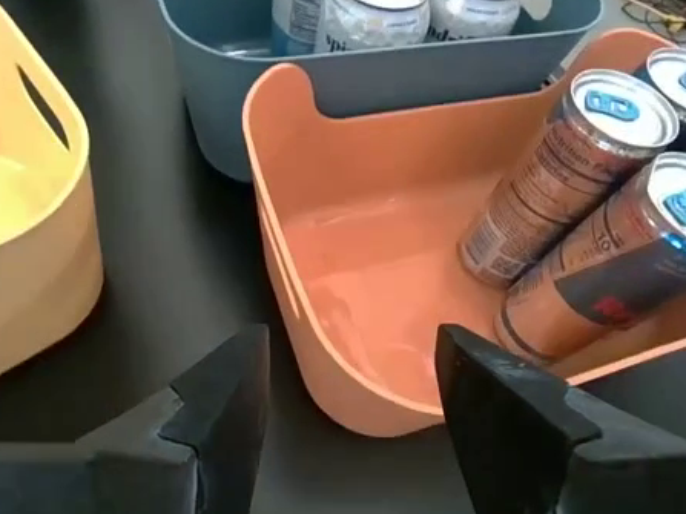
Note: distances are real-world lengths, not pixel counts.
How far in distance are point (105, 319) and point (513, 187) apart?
245mm

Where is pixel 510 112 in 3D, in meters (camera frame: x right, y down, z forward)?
(0.105, -0.091, 0.326)

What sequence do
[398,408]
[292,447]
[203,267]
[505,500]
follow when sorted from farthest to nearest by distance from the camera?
[203,267], [292,447], [398,408], [505,500]

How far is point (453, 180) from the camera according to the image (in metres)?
0.37

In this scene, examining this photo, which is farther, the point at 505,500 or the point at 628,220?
the point at 628,220

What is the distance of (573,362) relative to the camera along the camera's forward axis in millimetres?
294

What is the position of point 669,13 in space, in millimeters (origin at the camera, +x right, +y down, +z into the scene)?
(1505, -1129, 2427)

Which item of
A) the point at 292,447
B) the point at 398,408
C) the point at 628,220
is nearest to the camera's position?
the point at 398,408

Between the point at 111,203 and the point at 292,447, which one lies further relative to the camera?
the point at 111,203

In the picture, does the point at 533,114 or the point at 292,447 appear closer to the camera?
the point at 292,447

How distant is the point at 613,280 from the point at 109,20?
435 millimetres

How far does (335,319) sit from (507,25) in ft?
0.68

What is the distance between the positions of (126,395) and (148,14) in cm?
34.7

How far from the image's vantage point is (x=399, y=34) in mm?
283

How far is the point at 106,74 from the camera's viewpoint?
389 millimetres

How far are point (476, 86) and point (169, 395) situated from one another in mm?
286

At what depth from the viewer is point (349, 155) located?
0.31m

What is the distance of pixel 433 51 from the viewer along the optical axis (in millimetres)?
272

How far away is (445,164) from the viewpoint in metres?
0.35

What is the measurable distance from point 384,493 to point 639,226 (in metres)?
0.18

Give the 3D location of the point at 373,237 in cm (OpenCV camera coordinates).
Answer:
(2.0, -1.4, 34.7)

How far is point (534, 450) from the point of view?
70mm

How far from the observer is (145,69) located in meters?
0.40
